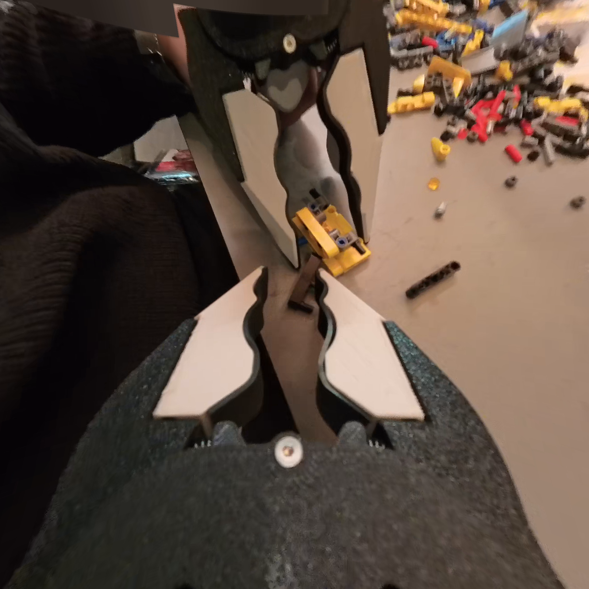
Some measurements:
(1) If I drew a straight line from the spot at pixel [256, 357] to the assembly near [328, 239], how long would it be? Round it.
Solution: 4 inches
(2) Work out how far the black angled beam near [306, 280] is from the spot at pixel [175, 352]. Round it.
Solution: 4 inches
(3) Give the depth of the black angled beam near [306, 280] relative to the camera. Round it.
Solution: 7 inches
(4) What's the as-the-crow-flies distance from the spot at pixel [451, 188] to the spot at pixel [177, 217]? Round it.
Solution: 9 inches
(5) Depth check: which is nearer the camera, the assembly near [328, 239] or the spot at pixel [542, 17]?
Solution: the assembly near [328, 239]
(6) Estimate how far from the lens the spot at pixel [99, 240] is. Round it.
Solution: 7 inches
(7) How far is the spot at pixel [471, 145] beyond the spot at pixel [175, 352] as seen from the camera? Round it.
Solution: 5 inches
